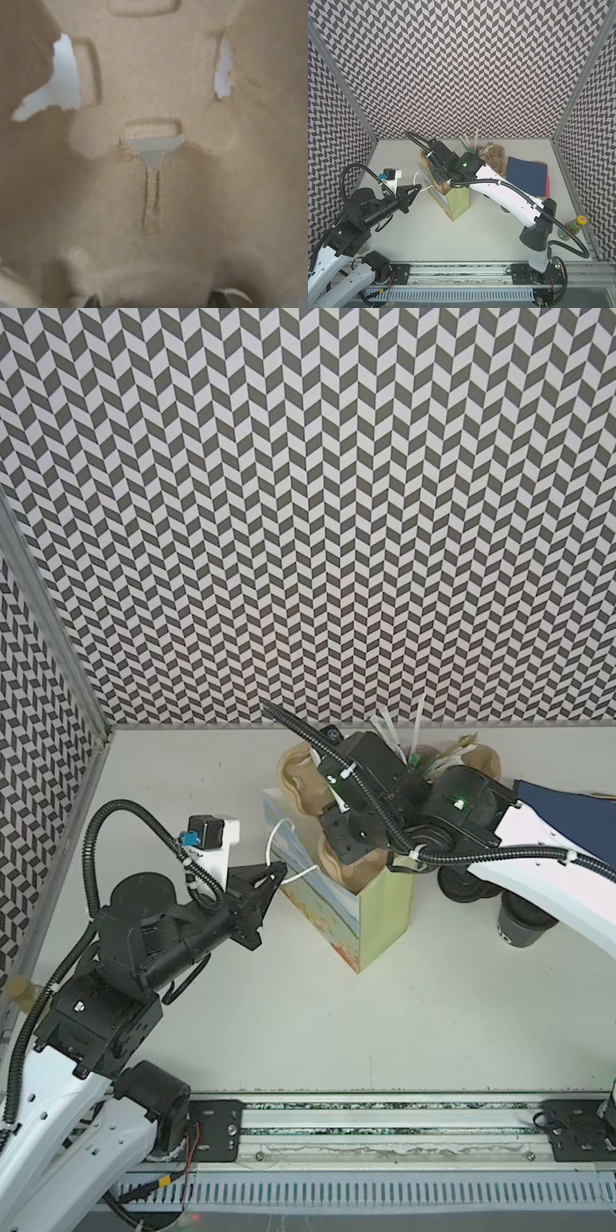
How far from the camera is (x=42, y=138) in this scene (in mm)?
97

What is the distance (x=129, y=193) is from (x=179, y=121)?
0.092 feet

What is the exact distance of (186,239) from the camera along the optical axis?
100mm

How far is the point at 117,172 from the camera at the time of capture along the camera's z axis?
0.110 meters

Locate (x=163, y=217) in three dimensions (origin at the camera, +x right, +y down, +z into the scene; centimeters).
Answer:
(0.3, 1.8, 10.2)

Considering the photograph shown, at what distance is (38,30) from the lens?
8.2 cm

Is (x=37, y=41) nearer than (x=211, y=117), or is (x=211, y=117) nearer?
(x=37, y=41)

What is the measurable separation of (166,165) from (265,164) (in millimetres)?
31

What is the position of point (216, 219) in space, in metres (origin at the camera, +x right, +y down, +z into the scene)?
(0.020, 0.019, 0.103)

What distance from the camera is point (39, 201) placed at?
9.7cm

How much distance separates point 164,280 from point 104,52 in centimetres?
6.4

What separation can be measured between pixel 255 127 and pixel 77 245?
64mm

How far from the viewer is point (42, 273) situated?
0.092 m

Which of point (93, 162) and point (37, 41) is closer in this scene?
point (37, 41)

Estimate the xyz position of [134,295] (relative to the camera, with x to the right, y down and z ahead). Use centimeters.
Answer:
(-0.6, 3.8, 9.5)

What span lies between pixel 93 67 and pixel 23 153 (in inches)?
1.22

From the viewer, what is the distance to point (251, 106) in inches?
3.78

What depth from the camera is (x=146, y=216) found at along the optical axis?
0.338ft

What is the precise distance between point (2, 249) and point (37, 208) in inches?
0.64

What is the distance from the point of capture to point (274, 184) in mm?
96
